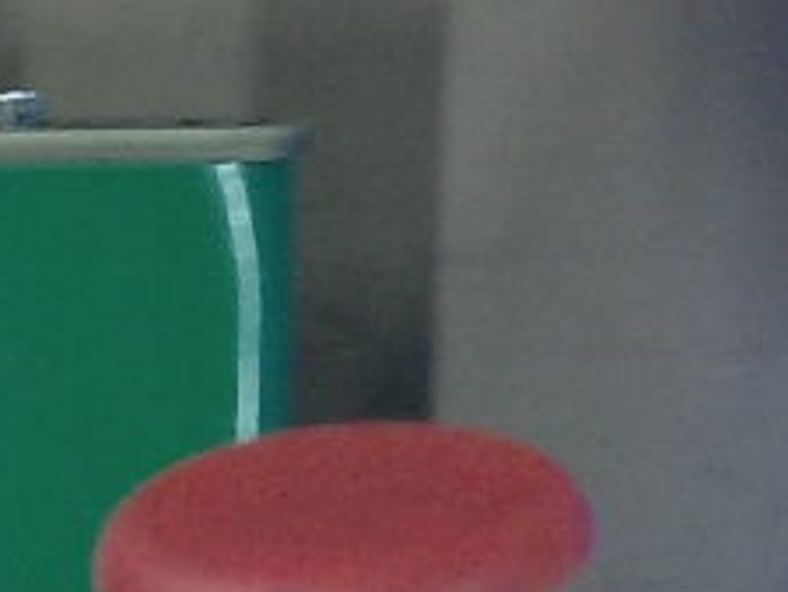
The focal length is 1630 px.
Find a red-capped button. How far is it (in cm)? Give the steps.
Pixel: (358, 558)
Opposite edges: (96, 562), (583, 562)
Size in the image = 583 − 96 = 487 px
Actual size ≈ 4.3 cm
Depth = focal length × actual size ÷ size in the image = 1630 × 4.3 ÷ 487 = 14.4 cm
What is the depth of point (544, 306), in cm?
34.4
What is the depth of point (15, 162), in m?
0.26
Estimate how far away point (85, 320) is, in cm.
26.5
